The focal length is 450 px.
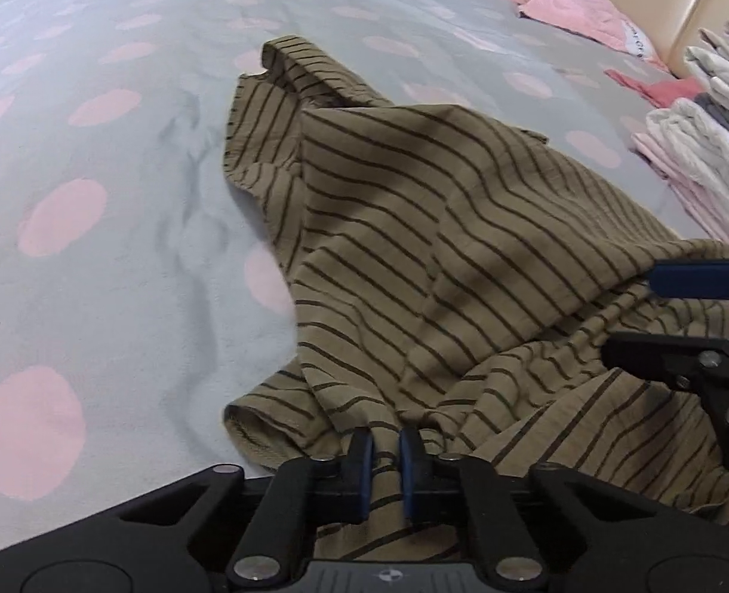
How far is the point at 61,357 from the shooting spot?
0.612 ft

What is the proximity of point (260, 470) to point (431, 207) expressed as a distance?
0.461ft

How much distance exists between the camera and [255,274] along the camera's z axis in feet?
0.776

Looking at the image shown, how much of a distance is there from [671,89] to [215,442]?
0.878 m

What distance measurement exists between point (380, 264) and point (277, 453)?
0.098 m

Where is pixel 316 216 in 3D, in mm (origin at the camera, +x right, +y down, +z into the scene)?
(-24, -41, 223)

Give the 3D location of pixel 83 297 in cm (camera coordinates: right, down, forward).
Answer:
(-15.4, -0.2, 20.9)

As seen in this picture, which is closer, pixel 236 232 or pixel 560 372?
pixel 560 372

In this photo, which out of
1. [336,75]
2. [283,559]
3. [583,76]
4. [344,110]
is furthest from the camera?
[583,76]

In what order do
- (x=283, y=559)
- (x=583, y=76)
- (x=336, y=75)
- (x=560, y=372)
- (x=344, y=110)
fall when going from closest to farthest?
(x=283, y=559) < (x=560, y=372) < (x=344, y=110) < (x=336, y=75) < (x=583, y=76)

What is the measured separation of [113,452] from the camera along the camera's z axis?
16.6 centimetres

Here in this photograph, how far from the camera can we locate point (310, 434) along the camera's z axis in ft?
0.559

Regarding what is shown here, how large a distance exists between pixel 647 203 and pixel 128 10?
2.488 feet

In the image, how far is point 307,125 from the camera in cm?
21.4

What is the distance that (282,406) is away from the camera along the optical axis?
0.175 m

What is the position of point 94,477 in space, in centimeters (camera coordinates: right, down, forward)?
(-12.0, 7.6, 15.7)

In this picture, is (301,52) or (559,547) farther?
(301,52)

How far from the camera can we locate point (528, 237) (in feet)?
0.619

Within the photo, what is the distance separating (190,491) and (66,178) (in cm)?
28.7

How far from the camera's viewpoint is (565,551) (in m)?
0.063

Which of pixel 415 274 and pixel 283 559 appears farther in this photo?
pixel 415 274

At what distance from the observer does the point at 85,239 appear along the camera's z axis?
233 millimetres

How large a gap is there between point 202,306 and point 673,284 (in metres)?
0.227
